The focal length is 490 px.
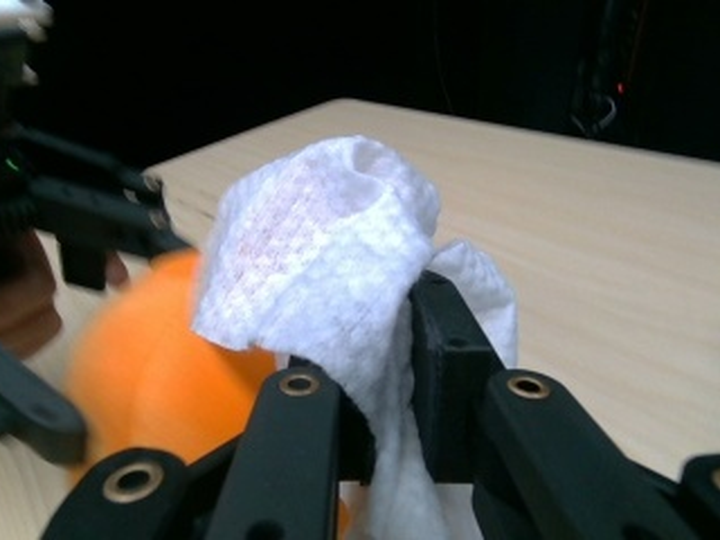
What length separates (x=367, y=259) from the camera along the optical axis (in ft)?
0.282

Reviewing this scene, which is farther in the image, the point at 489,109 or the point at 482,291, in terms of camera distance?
the point at 489,109

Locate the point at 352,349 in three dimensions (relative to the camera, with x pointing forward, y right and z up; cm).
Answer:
(8.0, -0.1, -1.3)

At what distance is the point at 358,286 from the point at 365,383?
0.016 meters

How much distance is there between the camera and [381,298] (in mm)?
84

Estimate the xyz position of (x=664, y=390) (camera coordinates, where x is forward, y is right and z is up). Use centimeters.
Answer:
(24.5, 14.8, -5.9)

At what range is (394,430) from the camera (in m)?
0.083

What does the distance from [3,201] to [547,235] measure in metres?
0.337

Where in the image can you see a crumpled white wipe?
(331, 259)

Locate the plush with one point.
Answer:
[151, 372]

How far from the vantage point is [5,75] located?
16.2cm

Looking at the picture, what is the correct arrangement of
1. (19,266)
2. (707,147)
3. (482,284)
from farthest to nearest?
(707,147) → (19,266) → (482,284)

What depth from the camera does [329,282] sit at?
0.084 m

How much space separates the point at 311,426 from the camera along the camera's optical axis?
0.061 metres

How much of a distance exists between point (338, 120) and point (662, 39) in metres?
1.554

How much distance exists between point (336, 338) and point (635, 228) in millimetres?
360

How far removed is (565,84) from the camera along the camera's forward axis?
159.1 centimetres

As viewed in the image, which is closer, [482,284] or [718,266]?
[482,284]

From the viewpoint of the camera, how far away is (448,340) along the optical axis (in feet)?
0.249
